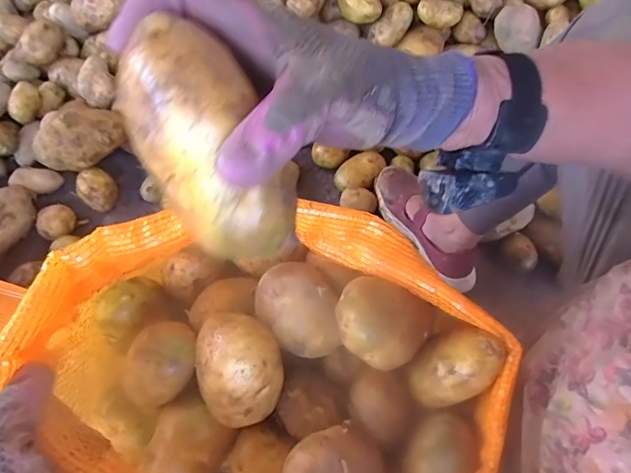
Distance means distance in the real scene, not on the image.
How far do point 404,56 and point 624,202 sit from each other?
30.4 centimetres

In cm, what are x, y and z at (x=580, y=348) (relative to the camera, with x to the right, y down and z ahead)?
(17.0, 7.1, 27.1)

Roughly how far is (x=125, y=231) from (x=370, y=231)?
0.180 m

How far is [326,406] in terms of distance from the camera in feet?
1.074

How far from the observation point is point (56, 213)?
0.805 metres

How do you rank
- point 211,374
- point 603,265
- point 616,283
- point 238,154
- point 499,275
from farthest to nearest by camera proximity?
point 499,275 > point 603,265 > point 211,374 > point 616,283 > point 238,154

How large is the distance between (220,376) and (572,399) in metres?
0.222

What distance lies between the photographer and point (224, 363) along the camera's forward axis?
29.9 cm

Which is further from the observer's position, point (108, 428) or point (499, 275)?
point (499, 275)

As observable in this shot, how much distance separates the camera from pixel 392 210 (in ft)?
2.523

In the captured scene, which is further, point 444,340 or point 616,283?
point 444,340

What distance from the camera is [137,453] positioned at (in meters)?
0.370

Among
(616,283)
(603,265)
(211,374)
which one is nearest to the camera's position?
(616,283)

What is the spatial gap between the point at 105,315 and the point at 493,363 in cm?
30.3

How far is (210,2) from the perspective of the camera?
0.674 ft

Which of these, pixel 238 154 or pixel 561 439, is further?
pixel 561 439

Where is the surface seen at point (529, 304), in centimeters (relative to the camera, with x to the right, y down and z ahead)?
(36.9, 11.8, 73.8)

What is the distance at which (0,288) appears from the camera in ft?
2.169

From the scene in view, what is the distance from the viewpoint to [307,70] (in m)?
0.194

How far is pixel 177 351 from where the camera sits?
0.323 m

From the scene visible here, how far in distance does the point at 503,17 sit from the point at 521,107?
0.598 metres

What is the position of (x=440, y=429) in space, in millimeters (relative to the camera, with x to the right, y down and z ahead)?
(89, 136, 304)

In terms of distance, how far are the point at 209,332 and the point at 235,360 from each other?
0.100 ft
